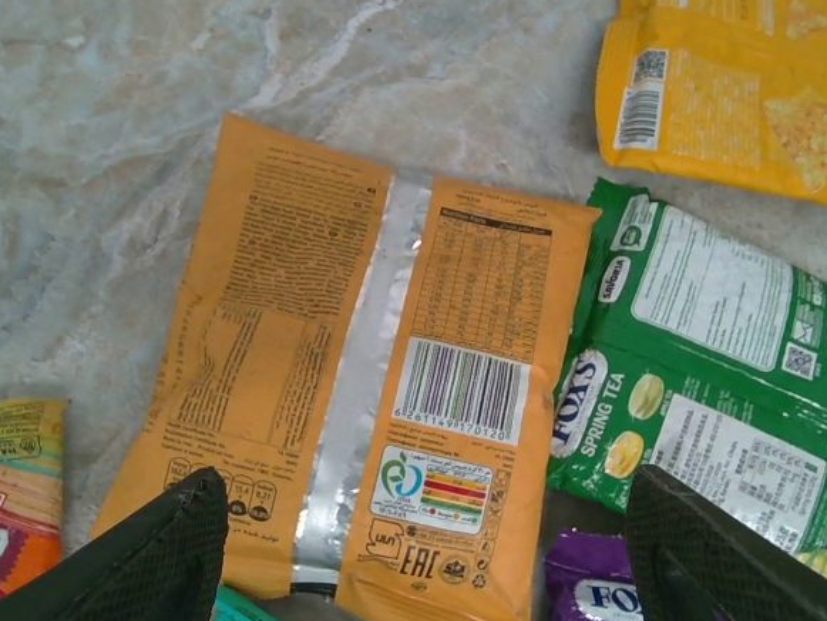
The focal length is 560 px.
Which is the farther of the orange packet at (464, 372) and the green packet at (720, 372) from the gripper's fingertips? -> The green packet
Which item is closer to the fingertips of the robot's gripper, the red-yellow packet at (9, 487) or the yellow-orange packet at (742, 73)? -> The red-yellow packet
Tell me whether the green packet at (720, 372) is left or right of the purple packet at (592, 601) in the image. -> Right
